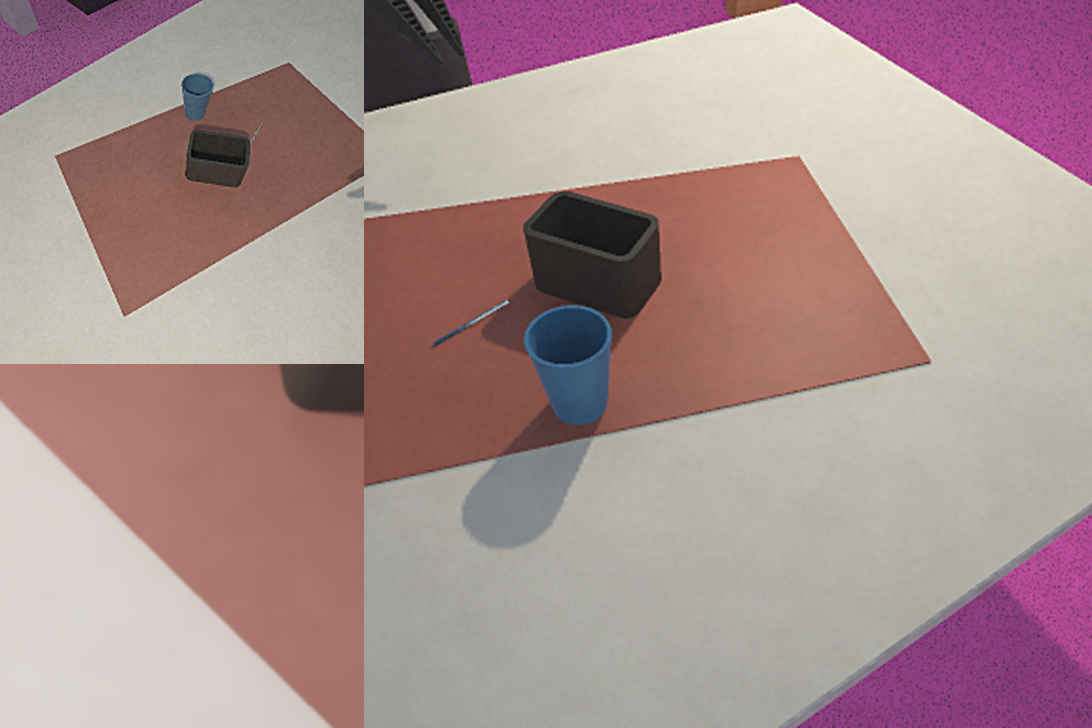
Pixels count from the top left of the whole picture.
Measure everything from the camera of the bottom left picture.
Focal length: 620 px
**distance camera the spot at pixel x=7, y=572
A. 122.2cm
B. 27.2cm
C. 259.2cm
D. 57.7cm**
B

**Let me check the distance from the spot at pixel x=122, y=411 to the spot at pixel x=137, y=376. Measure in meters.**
0.021m.

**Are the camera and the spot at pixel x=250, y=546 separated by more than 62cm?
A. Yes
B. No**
B

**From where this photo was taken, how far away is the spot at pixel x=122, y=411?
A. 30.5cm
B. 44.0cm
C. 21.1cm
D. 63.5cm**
A

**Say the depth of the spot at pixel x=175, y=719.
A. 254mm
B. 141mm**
A

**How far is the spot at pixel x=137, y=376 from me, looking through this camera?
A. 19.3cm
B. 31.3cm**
B

